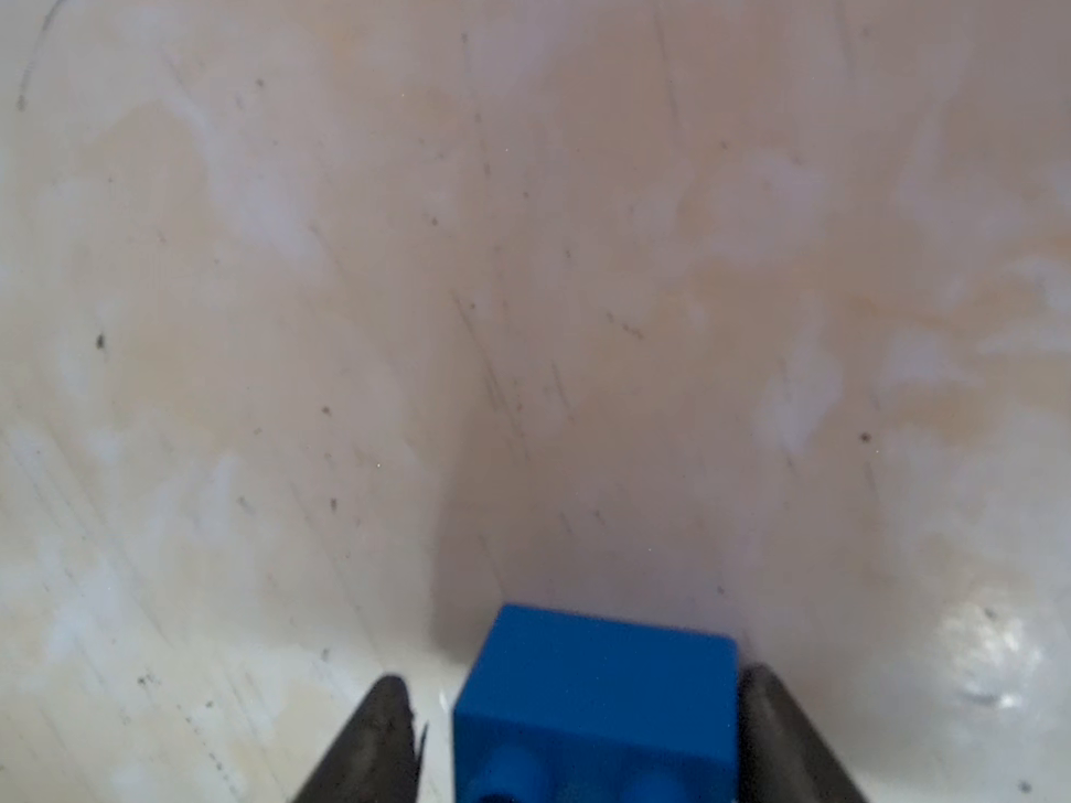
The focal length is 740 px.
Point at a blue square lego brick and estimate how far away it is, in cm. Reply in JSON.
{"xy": [593, 721], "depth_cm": 8.1}
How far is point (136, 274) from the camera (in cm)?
10.7
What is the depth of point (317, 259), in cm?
10.0
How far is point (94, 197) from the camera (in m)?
0.11
